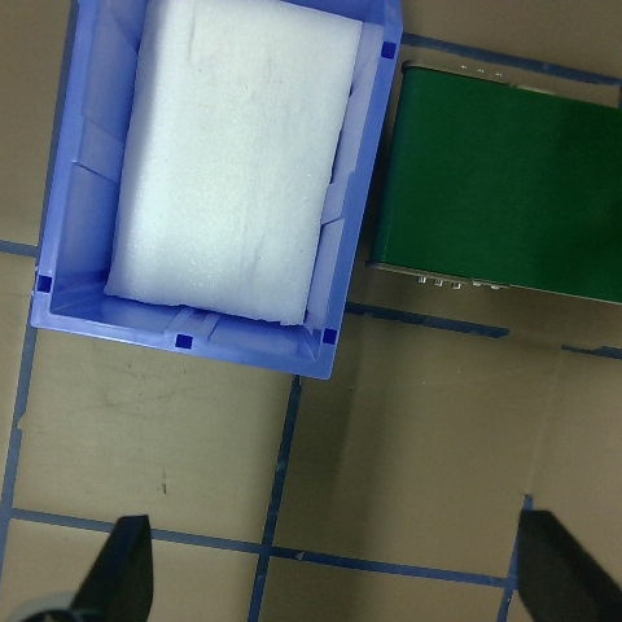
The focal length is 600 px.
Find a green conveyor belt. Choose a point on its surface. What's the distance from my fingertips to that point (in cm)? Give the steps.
Where the fingertips would meet: at (330, 528), depth ~ 16.0 cm
Green conveyor belt: at (515, 184), depth ~ 46.7 cm
Ahead = object depth - fingertip depth = 46.7 - 16.0 = 30.7 cm
Right of the fingertips ~ 16.7 cm
Down from the fingertips ~ -15.7 cm
Straight-line distance = sqrt(ahead**2 + right**2 + down**2) = sqrt(30.7**2 + 16.7**2 + (-15.7)**2) = 38.3 cm
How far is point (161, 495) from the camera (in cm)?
55.1
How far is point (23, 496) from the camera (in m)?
0.544
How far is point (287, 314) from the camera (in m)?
0.507
